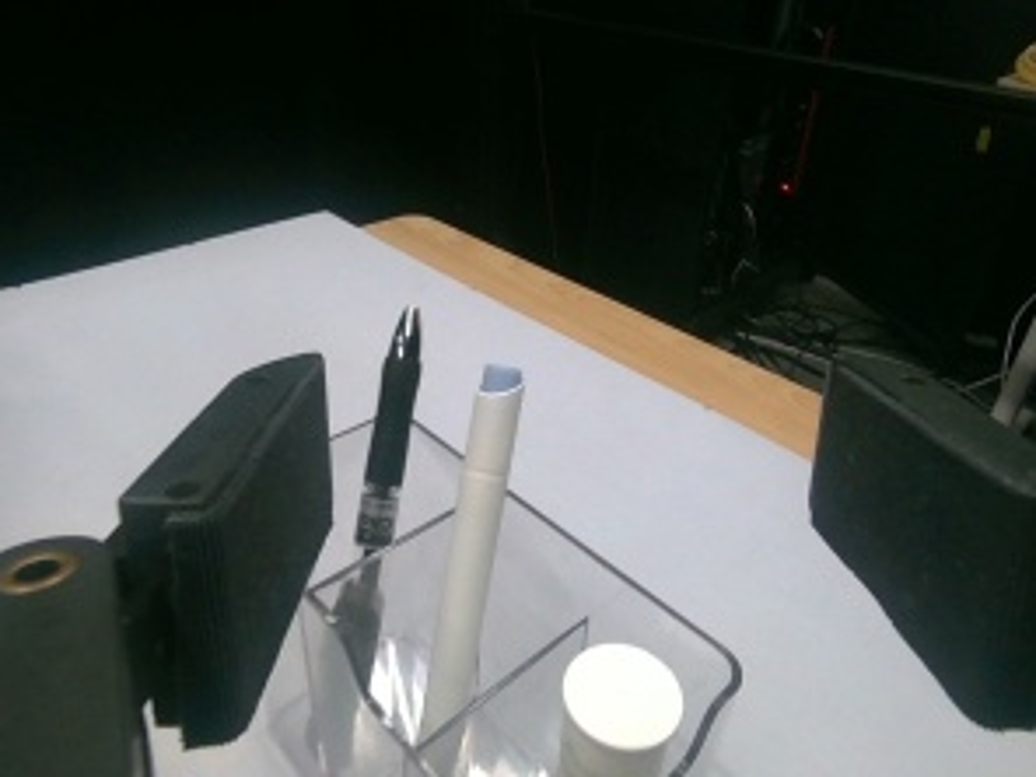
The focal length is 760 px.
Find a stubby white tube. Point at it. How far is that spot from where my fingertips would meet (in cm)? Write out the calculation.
Where the fingertips would meet: at (550, 401), depth ≈ 11.2 cm
Stubby white tube: at (621, 705), depth ≈ 16.6 cm
Forward = object depth - fingertip depth = 16.6 - 11.2 = 5.4 cm
Right of the fingertips ≈ 2.0 cm
Down from the fingertips ≈ 7.0 cm
Straight-line distance = √(forward² + right² + down²) = √(5.4² + 2.0² + 7.0²) = 9.1 cm
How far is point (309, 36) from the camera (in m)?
0.981
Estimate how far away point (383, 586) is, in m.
0.199
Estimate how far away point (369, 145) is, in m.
1.155
